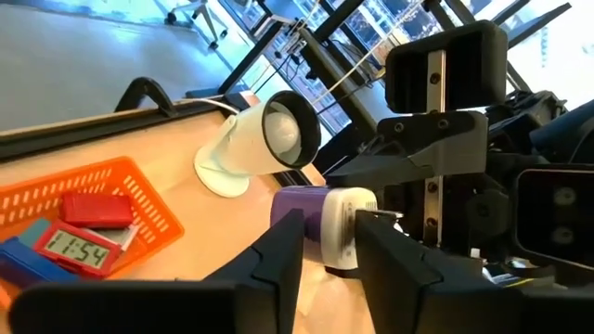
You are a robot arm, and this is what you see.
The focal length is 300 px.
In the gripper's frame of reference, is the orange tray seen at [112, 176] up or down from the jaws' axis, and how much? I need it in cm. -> 6.7 centimeters down
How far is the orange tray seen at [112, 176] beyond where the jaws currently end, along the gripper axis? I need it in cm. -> 21.8 centimeters
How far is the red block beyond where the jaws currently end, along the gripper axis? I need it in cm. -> 17.1 centimeters
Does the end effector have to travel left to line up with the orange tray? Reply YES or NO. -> YES
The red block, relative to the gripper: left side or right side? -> Left
